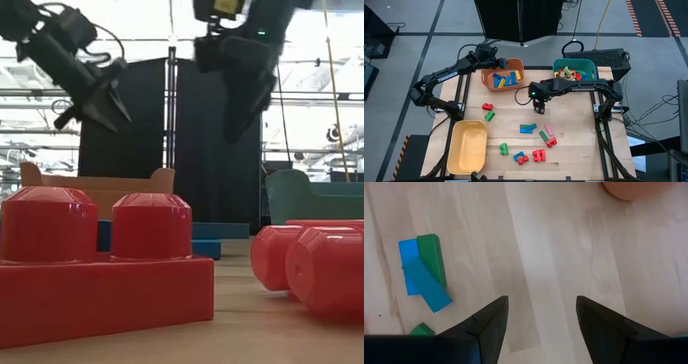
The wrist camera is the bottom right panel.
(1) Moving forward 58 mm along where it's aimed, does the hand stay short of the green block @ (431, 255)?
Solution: yep
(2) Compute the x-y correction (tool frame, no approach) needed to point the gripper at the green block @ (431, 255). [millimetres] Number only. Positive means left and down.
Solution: [+140, -2]
